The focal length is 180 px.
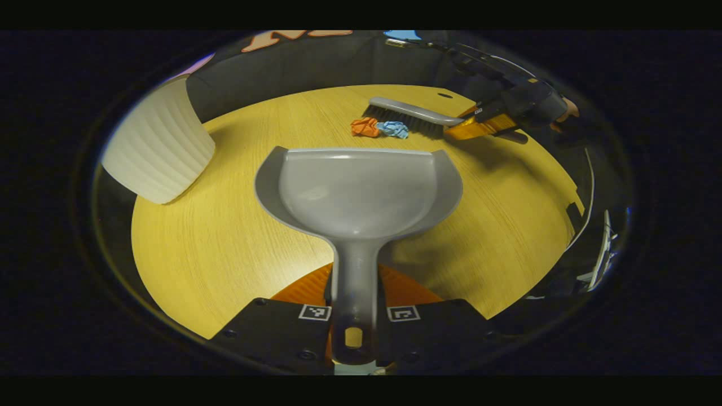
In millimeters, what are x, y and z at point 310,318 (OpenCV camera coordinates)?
(-23, 58, 63)

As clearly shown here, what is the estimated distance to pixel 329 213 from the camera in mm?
179

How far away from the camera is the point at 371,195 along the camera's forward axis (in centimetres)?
18.9

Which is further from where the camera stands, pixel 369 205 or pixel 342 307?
pixel 369 205

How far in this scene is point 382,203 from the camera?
0.19m

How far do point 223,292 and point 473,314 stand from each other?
22.2cm

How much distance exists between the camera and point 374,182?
19.6cm

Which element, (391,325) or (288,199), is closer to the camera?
(391,325)

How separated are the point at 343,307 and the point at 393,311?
4.0cm

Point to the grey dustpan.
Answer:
(358, 192)

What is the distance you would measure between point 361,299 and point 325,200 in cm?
12.0

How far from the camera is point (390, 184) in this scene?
0.20m

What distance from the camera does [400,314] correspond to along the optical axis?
66 millimetres

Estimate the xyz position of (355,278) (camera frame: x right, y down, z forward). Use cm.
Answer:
(-0.3, 5.5, 10.9)

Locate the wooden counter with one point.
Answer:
(226, 248)

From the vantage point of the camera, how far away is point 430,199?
0.608 feet

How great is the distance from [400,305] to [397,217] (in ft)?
0.36

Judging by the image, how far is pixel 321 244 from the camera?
17.0 cm

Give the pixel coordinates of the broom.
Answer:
(412,115)

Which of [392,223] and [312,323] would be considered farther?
[392,223]
